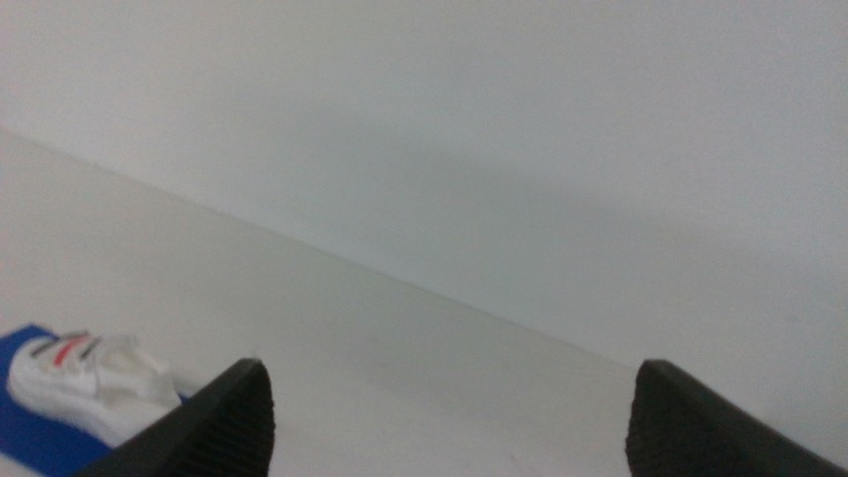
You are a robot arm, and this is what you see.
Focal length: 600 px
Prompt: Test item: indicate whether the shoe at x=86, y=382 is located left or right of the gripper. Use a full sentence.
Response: Relative to my fingers, the shoe at x=86, y=382 is on my left.

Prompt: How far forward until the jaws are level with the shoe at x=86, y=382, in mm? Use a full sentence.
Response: Looking down the gripper's axis, the fingertips are behind the shoe at x=86, y=382 by 193 mm.

